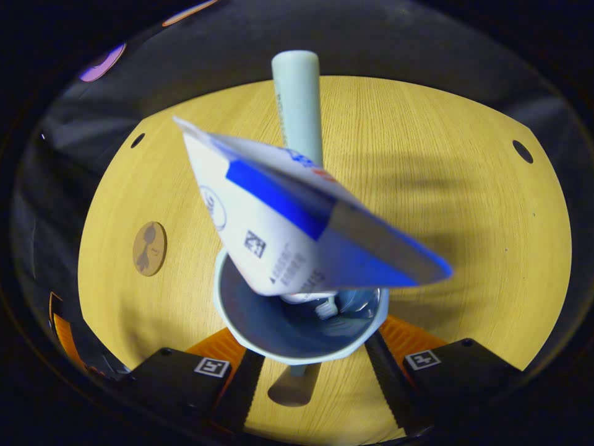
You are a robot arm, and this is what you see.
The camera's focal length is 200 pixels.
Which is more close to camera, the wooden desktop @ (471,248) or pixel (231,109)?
wooden desktop @ (471,248)
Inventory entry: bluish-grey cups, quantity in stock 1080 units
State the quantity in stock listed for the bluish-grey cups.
The listed quantity in stock is 1080 units.
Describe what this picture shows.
A wide-angle view from a gripper shows a white and blue tube or packet and a pale rounded stick at a bluish-grey cup, on a light wooden table with a small brown disc to the left.
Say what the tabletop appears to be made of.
It appears to be made of light wood with a visible grain.
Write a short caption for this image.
Gripper over a cup on a table
